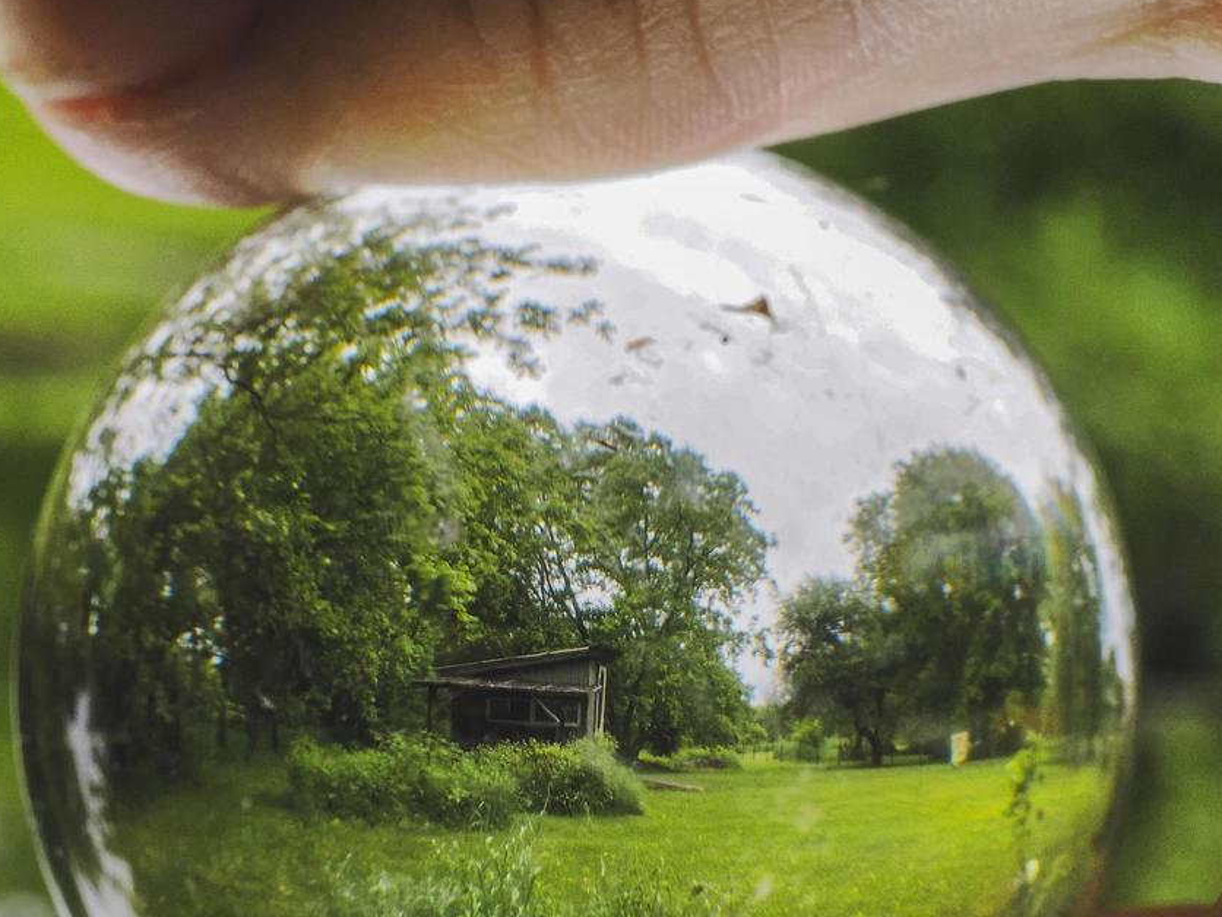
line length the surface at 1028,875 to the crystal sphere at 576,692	3.1 centimeters
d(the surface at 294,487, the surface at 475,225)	1.8 centimeters
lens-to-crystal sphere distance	13.6 centimeters
